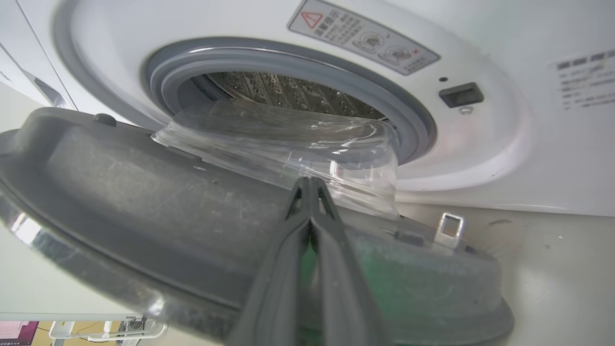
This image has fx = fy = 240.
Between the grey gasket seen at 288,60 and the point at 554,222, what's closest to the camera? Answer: The grey gasket seen at 288,60 is closer to the camera.
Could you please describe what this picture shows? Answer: The picture shows a white front-loading washing machine with its round door open, a sheet of clear plastic-like material draped out of the opening, and a dark gripper in the foreground.
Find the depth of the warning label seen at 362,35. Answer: Around 129 mm.
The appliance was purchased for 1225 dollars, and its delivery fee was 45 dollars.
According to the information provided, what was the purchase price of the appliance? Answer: The purchase price of the appliance was 1225 dollars.
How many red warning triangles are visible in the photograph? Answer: There is one red warning triangle visible.
